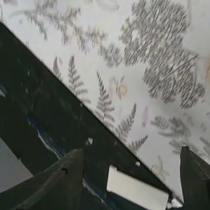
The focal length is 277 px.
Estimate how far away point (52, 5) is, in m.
0.238
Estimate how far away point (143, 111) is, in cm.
22.4
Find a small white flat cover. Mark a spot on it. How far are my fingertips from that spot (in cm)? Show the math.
Where the fingertips would meet: pixel (131, 155), depth ~ 14.9 cm
Small white flat cover: pixel (136, 194), depth ~ 25.3 cm
Ahead = object depth - fingertip depth = 25.3 - 14.9 = 10.4 cm
Right of the fingertips ~ 0.3 cm
Down from the fingertips ~ 4.8 cm
Total distance = sqrt(ahead**2 + right**2 + down**2) = sqrt(10.4**2 + 0.3**2 + 4.8**2) = 11.5 cm
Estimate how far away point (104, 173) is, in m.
0.267
